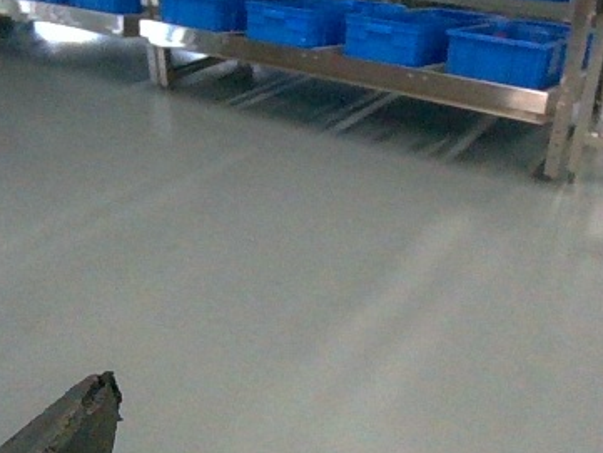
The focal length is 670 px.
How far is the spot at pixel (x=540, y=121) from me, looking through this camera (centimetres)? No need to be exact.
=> 221 centimetres
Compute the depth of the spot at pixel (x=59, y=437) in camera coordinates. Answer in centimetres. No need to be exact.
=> 8 centimetres
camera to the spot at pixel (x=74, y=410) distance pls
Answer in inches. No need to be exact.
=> 3 inches
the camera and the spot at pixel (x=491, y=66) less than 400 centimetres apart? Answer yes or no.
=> Yes
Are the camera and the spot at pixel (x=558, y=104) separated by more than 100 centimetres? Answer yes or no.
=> Yes
